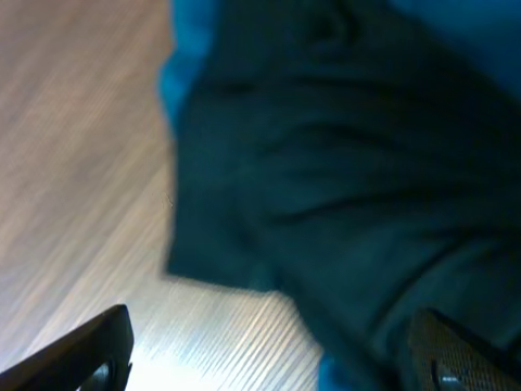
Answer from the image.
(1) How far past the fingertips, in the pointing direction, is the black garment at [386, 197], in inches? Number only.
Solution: 3.4
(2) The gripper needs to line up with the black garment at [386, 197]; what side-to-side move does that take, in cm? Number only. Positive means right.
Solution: +5.3
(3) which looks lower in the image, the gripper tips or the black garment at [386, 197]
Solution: the gripper tips
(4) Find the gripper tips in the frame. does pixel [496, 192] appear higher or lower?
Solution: higher
